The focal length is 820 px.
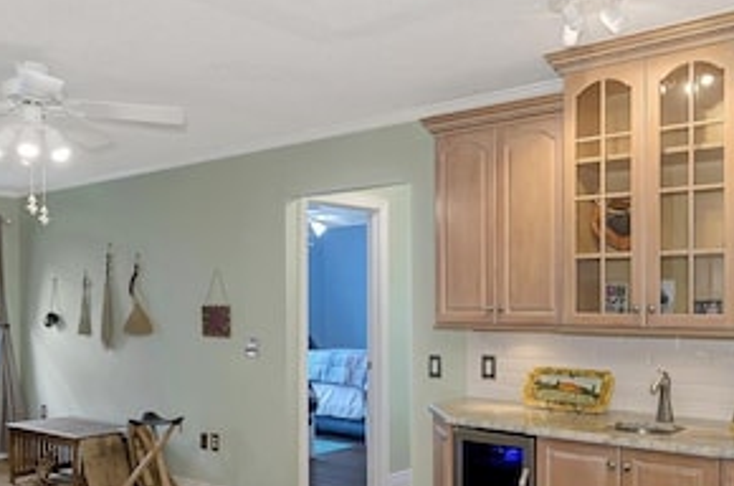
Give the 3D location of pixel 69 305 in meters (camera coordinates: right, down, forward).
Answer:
(-2.64, 0.55, 6.96)

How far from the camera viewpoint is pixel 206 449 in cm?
580

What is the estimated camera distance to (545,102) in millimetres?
3870

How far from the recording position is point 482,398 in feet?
14.5

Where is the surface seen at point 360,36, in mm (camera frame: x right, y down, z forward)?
(-38, -830, 3376)

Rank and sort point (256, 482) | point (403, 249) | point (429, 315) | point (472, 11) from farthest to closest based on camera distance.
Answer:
1. point (403, 249)
2. point (256, 482)
3. point (429, 315)
4. point (472, 11)

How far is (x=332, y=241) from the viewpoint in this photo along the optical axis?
30.3 feet

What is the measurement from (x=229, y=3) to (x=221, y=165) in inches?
113

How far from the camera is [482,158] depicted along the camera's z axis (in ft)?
13.5

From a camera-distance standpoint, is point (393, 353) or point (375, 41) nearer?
point (375, 41)

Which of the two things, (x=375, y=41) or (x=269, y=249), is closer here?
(x=375, y=41)

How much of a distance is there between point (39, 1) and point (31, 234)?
201 inches

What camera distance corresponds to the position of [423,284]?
183 inches

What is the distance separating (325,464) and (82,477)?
219 centimetres

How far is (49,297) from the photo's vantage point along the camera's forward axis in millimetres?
7187

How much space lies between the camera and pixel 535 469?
3.56 metres

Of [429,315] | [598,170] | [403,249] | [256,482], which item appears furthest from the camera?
[403,249]

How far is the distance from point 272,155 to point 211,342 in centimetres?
144

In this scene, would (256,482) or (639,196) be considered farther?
(256,482)

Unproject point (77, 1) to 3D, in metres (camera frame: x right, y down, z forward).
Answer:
(-1.04, -0.86, 2.87)

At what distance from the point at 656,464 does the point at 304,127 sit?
2856mm

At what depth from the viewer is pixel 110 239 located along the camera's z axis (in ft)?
21.7

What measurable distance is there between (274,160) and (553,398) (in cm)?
246
